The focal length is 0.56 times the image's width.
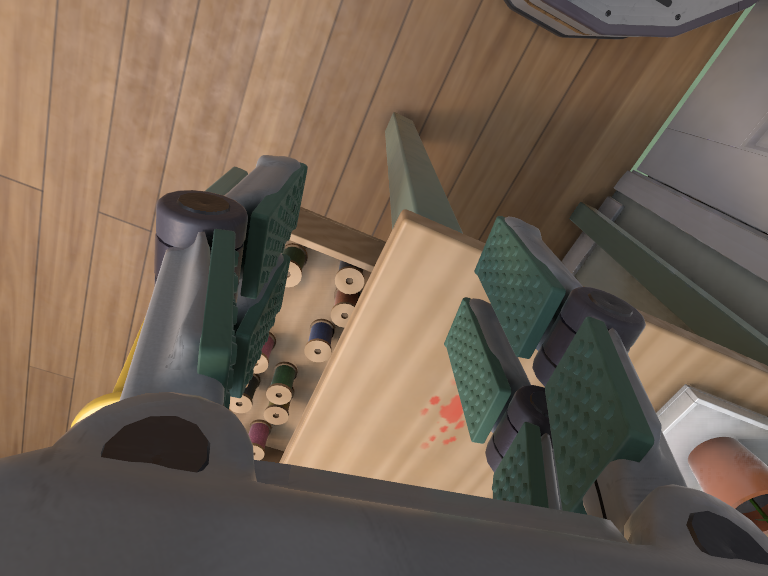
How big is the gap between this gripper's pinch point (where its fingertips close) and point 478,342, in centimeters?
3.2

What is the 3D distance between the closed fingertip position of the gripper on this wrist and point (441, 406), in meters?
0.32

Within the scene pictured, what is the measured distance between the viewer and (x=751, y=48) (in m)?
0.86

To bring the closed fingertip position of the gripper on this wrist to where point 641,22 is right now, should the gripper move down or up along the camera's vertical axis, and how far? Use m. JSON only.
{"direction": "up", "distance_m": 0.419}

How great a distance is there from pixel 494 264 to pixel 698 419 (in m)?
0.43

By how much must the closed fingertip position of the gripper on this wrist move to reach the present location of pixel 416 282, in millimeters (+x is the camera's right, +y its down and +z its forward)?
(26, -4, 228)

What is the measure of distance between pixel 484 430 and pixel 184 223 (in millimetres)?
88

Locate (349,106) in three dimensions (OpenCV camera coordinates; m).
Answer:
(-0.078, -0.408, 0.990)

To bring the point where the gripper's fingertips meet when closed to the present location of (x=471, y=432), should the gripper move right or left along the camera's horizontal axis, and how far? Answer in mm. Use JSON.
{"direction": "right", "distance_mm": 24}

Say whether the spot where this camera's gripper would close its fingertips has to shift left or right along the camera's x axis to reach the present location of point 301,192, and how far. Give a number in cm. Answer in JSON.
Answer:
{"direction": "left", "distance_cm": 2.4}

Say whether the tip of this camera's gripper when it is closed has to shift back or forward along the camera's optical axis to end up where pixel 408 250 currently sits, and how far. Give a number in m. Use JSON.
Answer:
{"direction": "forward", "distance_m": 0.215}

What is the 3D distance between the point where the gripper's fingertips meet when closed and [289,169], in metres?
0.04

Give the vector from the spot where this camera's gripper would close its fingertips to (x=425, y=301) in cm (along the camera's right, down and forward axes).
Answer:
(3.5, 1.2, 23.7)

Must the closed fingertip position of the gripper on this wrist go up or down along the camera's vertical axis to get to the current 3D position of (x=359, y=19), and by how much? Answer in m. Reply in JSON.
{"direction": "up", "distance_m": 0.554}

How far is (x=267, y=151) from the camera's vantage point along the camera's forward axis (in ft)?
3.40

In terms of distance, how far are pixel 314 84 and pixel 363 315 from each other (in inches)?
30.35

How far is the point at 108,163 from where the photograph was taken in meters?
1.04

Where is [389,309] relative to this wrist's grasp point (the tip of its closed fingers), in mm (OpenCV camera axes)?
(5, 18, 240)

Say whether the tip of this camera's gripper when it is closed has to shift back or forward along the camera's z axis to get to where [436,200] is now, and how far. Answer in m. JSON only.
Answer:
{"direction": "forward", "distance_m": 0.335}

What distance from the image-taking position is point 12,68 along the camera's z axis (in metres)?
0.95
